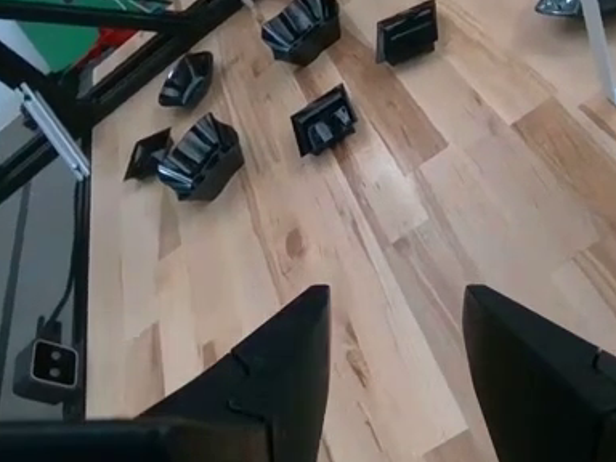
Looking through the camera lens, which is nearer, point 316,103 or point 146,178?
point 316,103

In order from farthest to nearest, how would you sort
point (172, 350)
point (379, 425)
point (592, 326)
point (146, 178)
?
1. point (146, 178)
2. point (172, 350)
3. point (379, 425)
4. point (592, 326)

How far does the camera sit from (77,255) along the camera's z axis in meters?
0.652

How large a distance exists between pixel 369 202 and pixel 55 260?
1.466 feet

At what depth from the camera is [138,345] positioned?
506 mm

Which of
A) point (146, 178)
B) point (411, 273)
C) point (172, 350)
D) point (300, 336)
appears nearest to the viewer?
point (300, 336)

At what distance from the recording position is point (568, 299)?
300mm

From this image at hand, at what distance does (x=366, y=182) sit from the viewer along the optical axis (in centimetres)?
44.0

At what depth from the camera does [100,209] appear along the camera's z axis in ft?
2.222

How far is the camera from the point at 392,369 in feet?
1.134

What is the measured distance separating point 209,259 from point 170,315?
62 mm

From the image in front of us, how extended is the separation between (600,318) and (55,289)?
1.917 feet

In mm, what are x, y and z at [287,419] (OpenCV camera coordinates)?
(-2, 24, 68)

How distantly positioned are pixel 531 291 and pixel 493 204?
0.072m

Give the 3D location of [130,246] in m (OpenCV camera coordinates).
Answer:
(-0.194, 0.016, 0.596)

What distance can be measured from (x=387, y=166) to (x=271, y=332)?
36.7 cm

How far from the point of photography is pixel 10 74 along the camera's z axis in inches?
29.08

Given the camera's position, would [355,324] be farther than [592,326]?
Yes

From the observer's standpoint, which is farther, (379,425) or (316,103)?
(316,103)

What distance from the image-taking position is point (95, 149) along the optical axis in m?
0.772

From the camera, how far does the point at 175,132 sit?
2.192ft

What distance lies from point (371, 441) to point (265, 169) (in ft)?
0.949

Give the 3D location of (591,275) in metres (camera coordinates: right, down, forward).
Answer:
(0.170, 0.027, 0.299)
